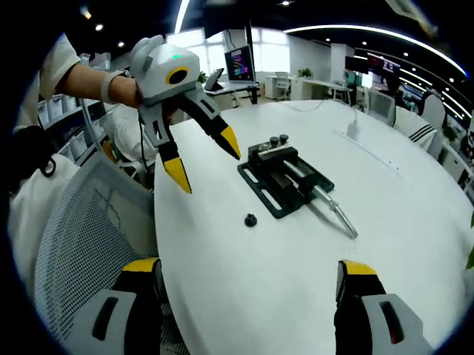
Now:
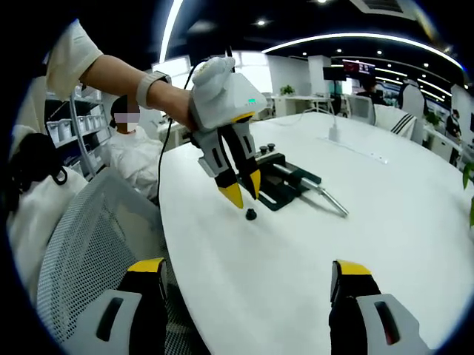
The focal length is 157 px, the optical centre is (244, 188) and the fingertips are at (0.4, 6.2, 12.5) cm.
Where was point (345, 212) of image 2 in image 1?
[354, 234]
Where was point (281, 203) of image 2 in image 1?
[287, 210]
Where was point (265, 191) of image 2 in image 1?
[270, 192]
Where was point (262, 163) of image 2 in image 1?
[270, 158]
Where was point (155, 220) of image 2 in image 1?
[149, 209]
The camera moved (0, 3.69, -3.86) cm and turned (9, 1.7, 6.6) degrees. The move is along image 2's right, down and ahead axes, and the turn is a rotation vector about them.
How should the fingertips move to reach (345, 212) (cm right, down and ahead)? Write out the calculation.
Same point in image 1: (354, 234)
Lens distortion: too large to triangulate
Estimated depth ≈ 21.6 cm
Right of the camera ≈ 16.4 cm
Down from the camera ≈ 4.0 cm
From the fingertips = (right, down, depth) - fingertips = (16.4, 4.0, 21.6) - (0.4, 6.2, 12.5) = (16.0, -2.2, 9.1) cm
Would closing now pinch that exact spot? no
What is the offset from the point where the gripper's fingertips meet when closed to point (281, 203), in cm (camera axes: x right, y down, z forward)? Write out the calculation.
Same point in image 1: (287, 210)
Lens distortion: small
With the camera's turn undone = (287, 210) rotated by (-9, -1.7, -6.6) degrees = (287, 231)
Shift in y = 231 - 203 = 28 px
Pixels from centre = 231 - 188 = 43 px
Depth = (focal length × move down - pixels from centre × move ahead) / shift = (157 × 3.69 - 43 × (-3.86)) / 28 = (579.33 - (-165.98)) / 28 = 745.31 / 28 = 26.6 cm
Right of the camera ≈ 6.4 cm
Down from the camera ≈ 2.7 cm
From the fingertips = (right, down, depth) - fingertips = (6.4, 2.7, 26.6) - (0.4, 6.2, 12.5) = (6.0, -3.5, 14.1) cm
Would closing now pinch that exact spot? no
